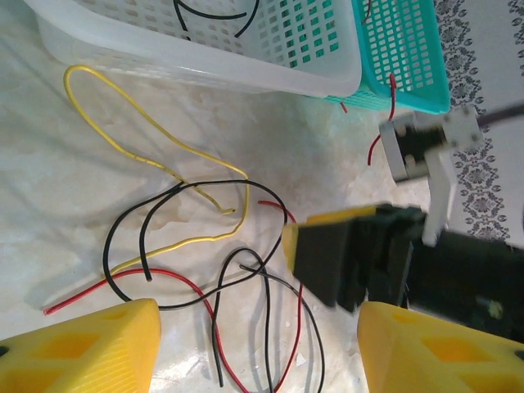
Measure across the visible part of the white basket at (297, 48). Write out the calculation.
True size ≈ 24.4 cm
Opposite edges: (47, 48), (358, 48)
Size in pixels = 358 - 47 = 311 px
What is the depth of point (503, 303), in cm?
16.3
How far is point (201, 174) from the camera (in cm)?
28.4
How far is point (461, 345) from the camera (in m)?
0.07
